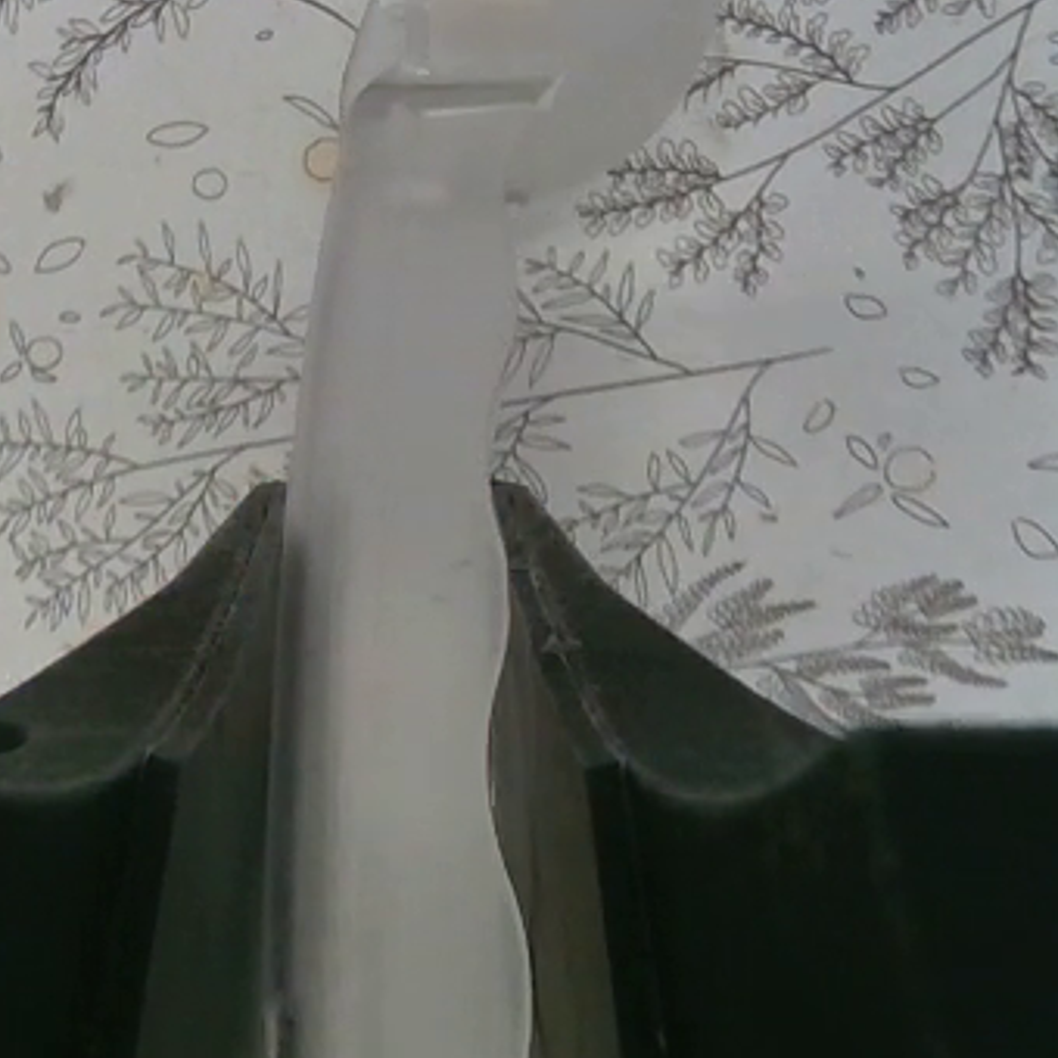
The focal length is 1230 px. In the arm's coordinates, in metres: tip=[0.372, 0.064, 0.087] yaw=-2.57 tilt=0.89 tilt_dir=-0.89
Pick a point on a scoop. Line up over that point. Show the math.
Scoop: at (539, 20)
Going straight down, the gripper lands at: (453, 468)
Offset right in the picture ≈ 0.015 m
Offset up in the picture ≈ 0.079 m
Picture right, in the arm's axes = (cos(yaw), sin(yaw)) = (cos(-2.57), sin(-2.57)) = (-0.841, -0.541)
Picture up, in the arm's axes = (-sin(yaw), cos(yaw)) = (0.541, -0.841)
Move = offset right × picture right + offset up × picture up = 0.015 × (-0.841, -0.541) + 0.079 × (0.541, -0.841) = (0.030, -0.075) m
Goal = tip + move = (0.372, 0.064) + (0.030, -0.075) = (0.402, -0.011) m
Distance to move = √(0.030² + (-0.075)²) = 0.081 m
Already lined up (within 0.02 m)? 0.081 ≥ 0.02, so no
